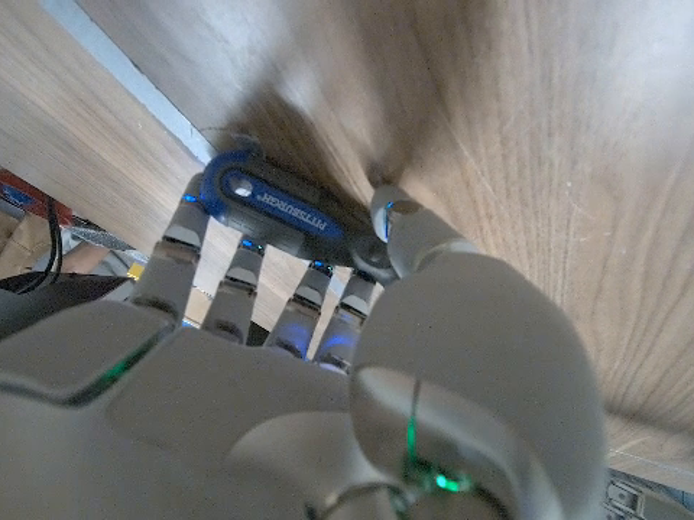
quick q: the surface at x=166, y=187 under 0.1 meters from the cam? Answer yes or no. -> No
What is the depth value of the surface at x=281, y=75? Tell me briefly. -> Close to 0.114 meters.
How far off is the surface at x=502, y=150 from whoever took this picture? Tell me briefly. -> Roughly 0.113 meters.
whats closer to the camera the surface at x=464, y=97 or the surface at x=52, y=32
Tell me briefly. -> The surface at x=464, y=97, it seems.
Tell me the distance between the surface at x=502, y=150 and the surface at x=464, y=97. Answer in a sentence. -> I'd say 0.024 meters.
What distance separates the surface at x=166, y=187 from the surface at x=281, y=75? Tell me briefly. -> About 0.142 meters apart.
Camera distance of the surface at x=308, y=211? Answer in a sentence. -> The depth is 0.132 meters.
